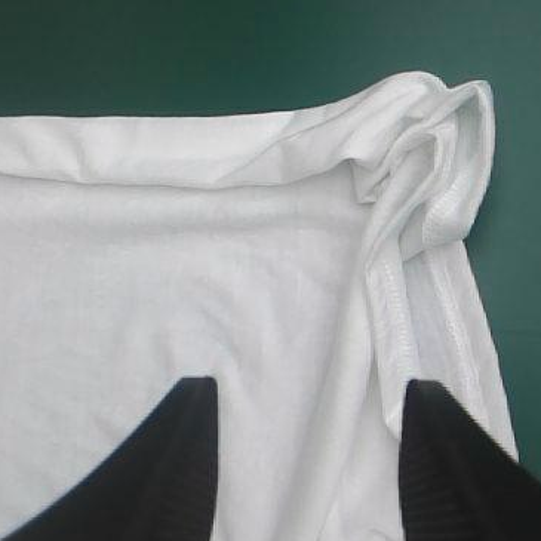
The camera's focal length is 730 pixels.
the T-shirt seen at column 97, row 289 side relative to gripper (left/right) = left
the T-shirt seen at column 97, row 289 forward distance from tips along the approach axis = 10 in
